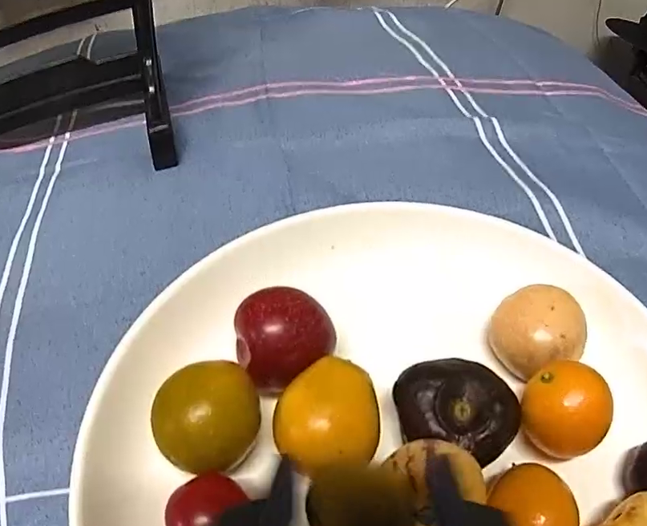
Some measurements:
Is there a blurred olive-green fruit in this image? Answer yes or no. yes
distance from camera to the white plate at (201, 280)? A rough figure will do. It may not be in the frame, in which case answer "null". 0.20 m
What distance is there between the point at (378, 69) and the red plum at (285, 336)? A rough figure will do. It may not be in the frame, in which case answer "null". 0.28 m
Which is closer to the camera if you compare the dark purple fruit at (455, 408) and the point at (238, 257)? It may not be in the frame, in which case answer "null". the dark purple fruit at (455, 408)
